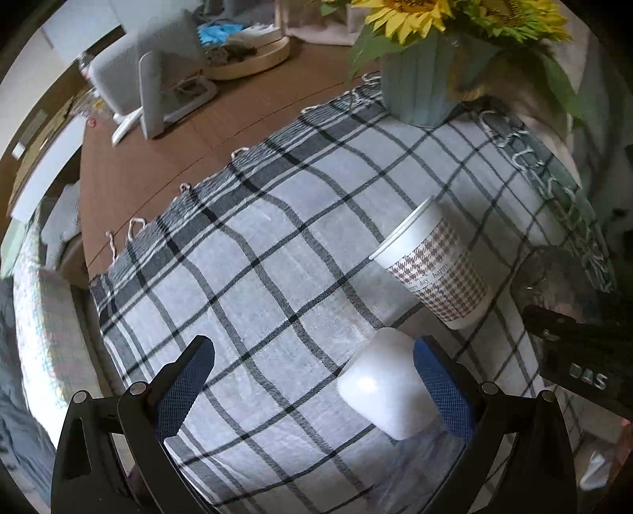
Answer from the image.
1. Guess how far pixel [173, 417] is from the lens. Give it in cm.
6.3 cm
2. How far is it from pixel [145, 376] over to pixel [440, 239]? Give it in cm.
29.6 cm
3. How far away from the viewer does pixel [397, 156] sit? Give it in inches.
9.6 in
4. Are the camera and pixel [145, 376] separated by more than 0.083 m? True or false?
True
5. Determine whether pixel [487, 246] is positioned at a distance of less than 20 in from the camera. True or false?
True
